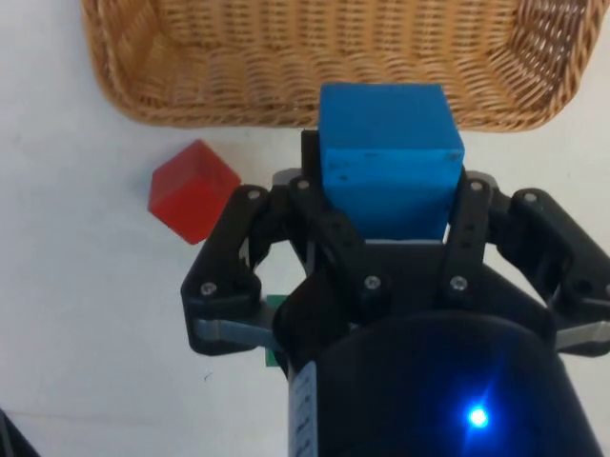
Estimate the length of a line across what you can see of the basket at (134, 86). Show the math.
Real size ≈ 29.7 cm
Opposite edges: (92, 66), (586, 66)
Apparent size = 586 − 92 = 494 px
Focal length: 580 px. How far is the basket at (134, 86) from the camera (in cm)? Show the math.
Distance from the camera = focal length × real size / apparent size = 580 × 29.7 / 494 = 34.9 cm
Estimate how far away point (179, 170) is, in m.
0.429
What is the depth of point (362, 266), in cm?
14.2
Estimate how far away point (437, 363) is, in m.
0.112
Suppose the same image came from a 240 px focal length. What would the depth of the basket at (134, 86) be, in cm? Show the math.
Distance from the camera = focal length × real size / apparent size = 240 × 29.7 / 494 = 14.4 cm
